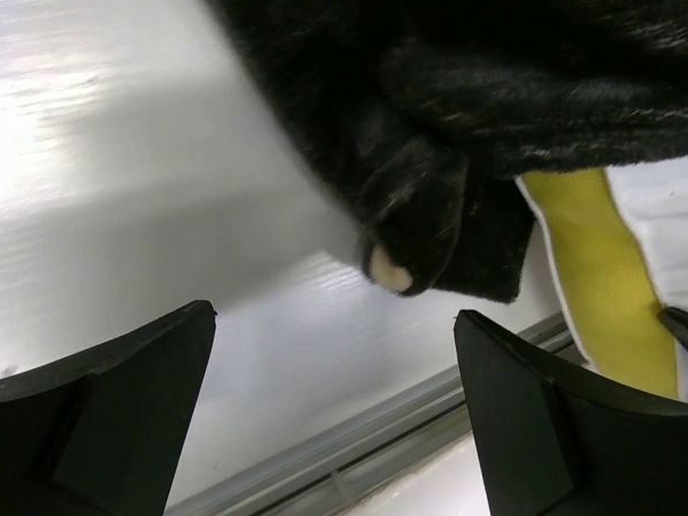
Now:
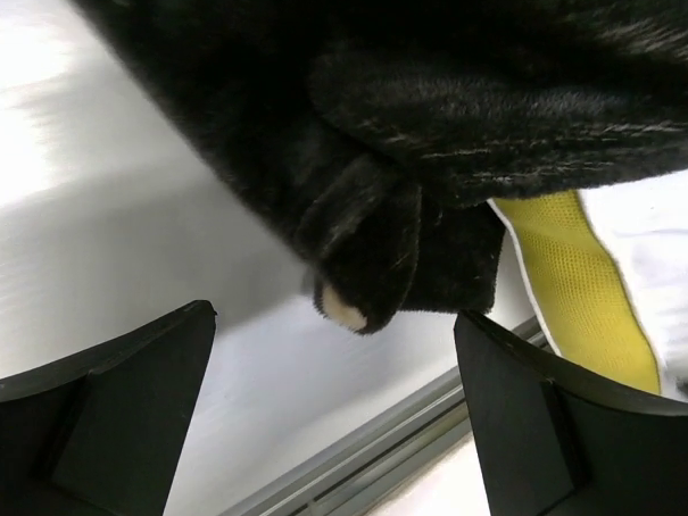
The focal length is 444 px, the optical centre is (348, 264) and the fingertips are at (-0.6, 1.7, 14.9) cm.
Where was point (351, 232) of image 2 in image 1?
[406, 200]
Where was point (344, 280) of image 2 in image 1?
[394, 243]
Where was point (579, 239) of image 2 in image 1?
[604, 220]
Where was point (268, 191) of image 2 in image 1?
[338, 159]
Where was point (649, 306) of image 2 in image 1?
[669, 288]
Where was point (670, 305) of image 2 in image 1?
out of view
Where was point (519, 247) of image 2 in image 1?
[548, 234]
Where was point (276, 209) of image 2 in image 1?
[342, 177]
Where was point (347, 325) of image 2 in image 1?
[391, 288]
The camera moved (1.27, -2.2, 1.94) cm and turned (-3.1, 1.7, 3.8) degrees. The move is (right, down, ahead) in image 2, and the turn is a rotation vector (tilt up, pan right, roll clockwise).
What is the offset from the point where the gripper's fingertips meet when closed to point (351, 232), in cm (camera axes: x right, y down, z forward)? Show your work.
Same point in image 1: (406, 200)
Lens distortion: small
Corrected for the turn = (406, 200) rotated by (3.1, -1.7, -3.8) degrees = (388, 172)
Shift in y = 172 - 232 = -60 px
Pixels from centre = 172 - 264 = -92 px
Depth = (focal length * move down - pixels from centre * move ahead) / shift = (444 * (-2.2) - (-92) * 1.94) / (-60) = (-976.8 - (-178.48)) / (-60) = -798.32 / (-60) = 13.3 cm
Right of the camera = (x - centre x) * depth / focal length = (351 - 348) * 13.3 / 444 = 0.1 cm
Down from the camera = (y - centre y) * depth / focal length = (232 - 264) * 13.3 / 444 = -1.0 cm
From the fingertips = (right, down, depth) - fingertips = (0.1, -1.0, 13.3) - (-0.6, 1.7, 14.9) = (0.7, -2.7, -1.6) cm
Between the fingers? no
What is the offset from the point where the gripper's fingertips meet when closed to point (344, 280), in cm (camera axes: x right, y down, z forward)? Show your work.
Same point in image 1: (394, 243)
Lens distortion: small
Corrected for the turn = (394, 243) rotated by (3.1, -1.7, -3.8) degrees = (379, 216)
Shift in y = 216 - 280 = -64 px
Pixels from centre = 216 - 264 = -48 px
Depth = (focal length * move down - pixels from centre * move ahead) / shift = (444 * (-2.2) - (-48) * 1.94) / (-64) = (-976.8 - (-93.12)) / (-64) = -883.68 / (-64) = 13.8 cm
Right of the camera = (x - centre x) * depth / focal length = (344 - 348) * 13.8 / 444 = -0.1 cm
Down from the camera = (y - centre y) * depth / focal length = (280 - 264) * 13.8 / 444 = 0.5 cm
From the fingertips = (right, down, depth) - fingertips = (-0.1, 0.5, 13.8) - (-0.6, 1.7, 14.9) = (0.5, -1.2, -1.1) cm
Between the fingers? maybe
